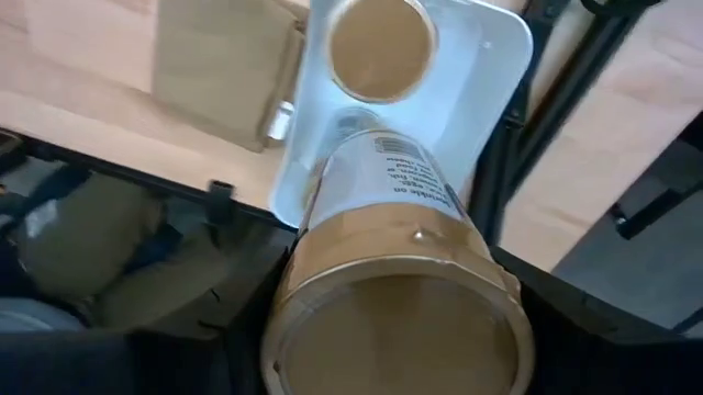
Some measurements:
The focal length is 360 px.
farther from viewpoint the point at (422, 109) vs the round tan-topped cup at (397, 307):
the point at (422, 109)
depth reading for the point at (37, 79):
32.9 cm
the point at (473, 46) depth estimate:
28.1 cm
